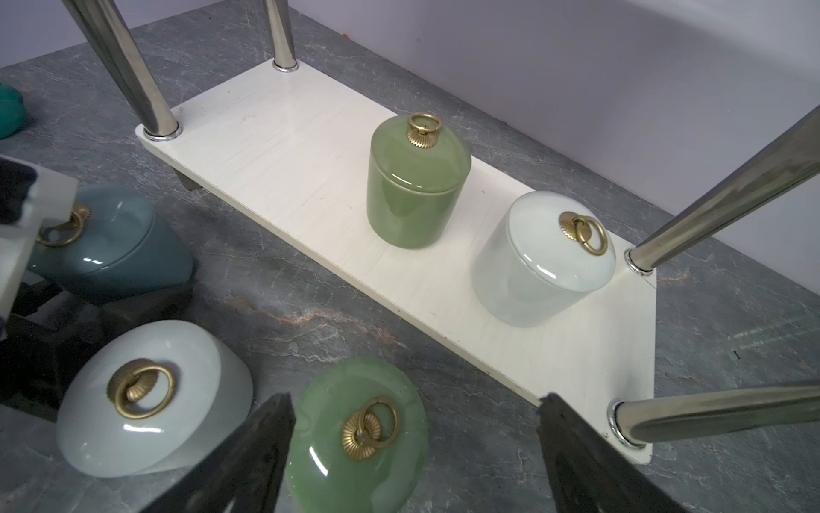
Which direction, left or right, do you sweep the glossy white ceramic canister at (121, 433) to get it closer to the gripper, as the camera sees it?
right

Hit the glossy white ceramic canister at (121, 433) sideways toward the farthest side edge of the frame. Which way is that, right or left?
right

